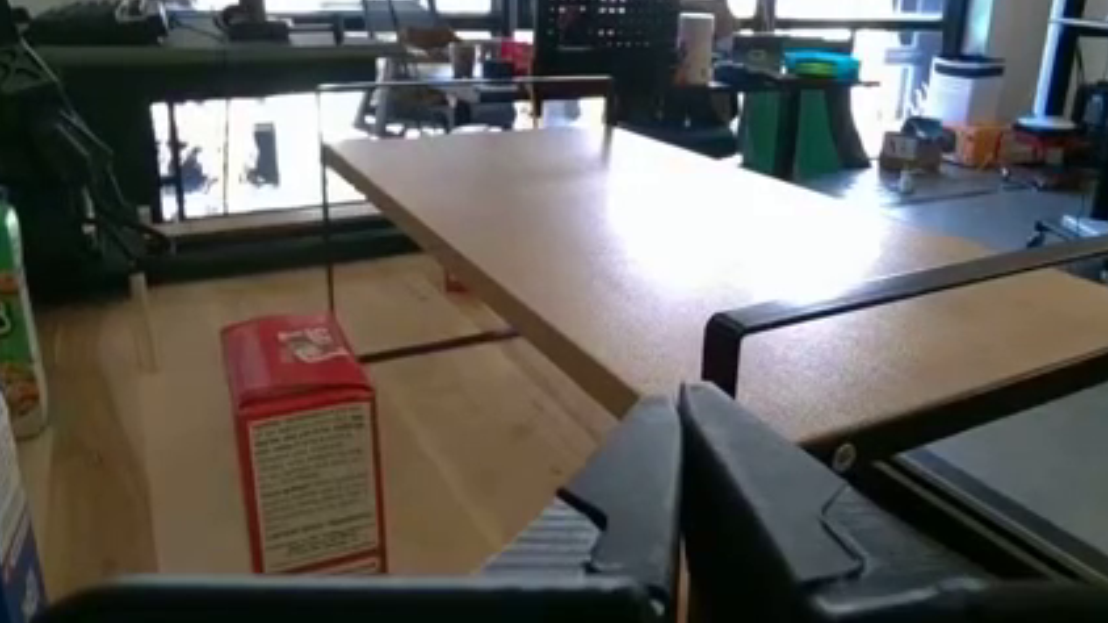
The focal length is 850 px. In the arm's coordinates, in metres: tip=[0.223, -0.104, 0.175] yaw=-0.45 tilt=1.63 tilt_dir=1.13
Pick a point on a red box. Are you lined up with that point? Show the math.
Red box: pixel (308, 448)
Where the gripper would land if lowered vertically: below the image
Offset right in the image: about -0.101 m
Offset up in the image: about 0.142 m
Image right, in the arm's axes = (cos(yaw), sin(yaw)) = (cos(-0.45), sin(-0.45)) = (0.900, -0.435)
Image up, in the arm's axes = (-sin(yaw), cos(yaw)) = (0.435, 0.900)
Move = offset right * image right + offset up * image up = -0.101 * (0.900, -0.435) + 0.142 * (0.435, 0.900) = (-0.029, 0.172) m
Target = tip + move = (0.223, -0.104) + (-0.029, 0.172) = (0.194, 0.068) m
Distance to move = sqrt((-0.029)^2 + 0.172^2) = 0.174 m
Lined up (within 0.02 m)? 0.174 >= 0.02, so no
